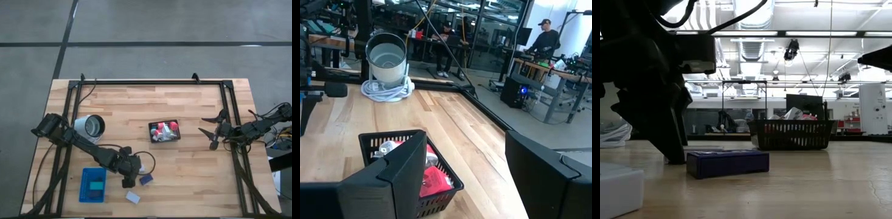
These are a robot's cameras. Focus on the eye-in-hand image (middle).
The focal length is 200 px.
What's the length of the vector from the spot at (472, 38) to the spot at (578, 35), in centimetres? approximately 188cm
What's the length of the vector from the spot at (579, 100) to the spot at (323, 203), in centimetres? approximately 369cm
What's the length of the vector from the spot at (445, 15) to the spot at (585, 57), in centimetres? approximately 264cm
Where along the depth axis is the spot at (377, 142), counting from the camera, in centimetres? approximately 35cm
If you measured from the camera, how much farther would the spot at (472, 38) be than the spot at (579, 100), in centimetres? approximately 91cm
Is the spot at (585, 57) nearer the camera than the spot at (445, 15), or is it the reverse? the spot at (585, 57)
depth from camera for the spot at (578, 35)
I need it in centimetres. approximately 335cm
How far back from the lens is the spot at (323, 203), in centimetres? approximately 4cm
